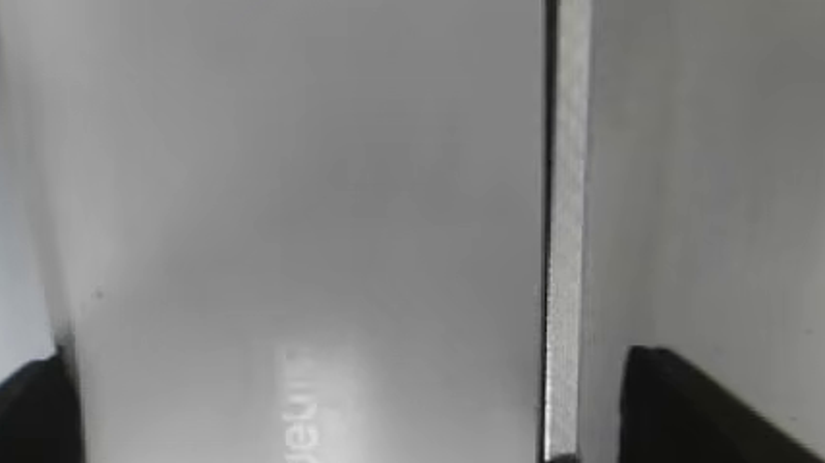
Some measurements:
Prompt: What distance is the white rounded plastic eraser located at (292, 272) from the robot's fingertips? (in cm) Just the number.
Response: 2.2

